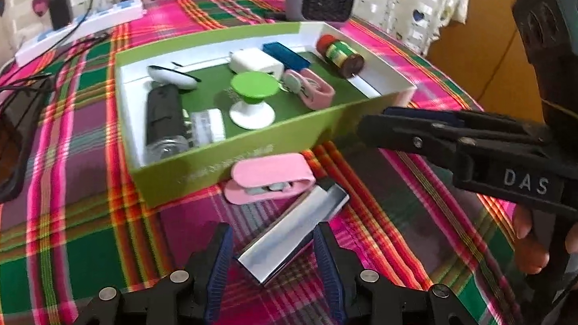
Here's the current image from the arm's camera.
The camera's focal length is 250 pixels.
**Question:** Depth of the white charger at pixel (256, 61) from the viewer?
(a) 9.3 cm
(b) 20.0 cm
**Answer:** (b)

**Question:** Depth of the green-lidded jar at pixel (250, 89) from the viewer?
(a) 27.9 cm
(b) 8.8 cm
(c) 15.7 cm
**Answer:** (c)

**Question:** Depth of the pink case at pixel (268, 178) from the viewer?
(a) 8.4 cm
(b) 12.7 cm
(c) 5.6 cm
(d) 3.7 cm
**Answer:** (b)

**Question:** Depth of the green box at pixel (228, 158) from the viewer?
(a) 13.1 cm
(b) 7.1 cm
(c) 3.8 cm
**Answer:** (a)

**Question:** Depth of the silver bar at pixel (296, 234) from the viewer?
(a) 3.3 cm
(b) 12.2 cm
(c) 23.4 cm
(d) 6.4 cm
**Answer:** (b)

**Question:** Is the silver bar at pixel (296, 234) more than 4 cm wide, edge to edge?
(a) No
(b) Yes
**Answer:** (a)

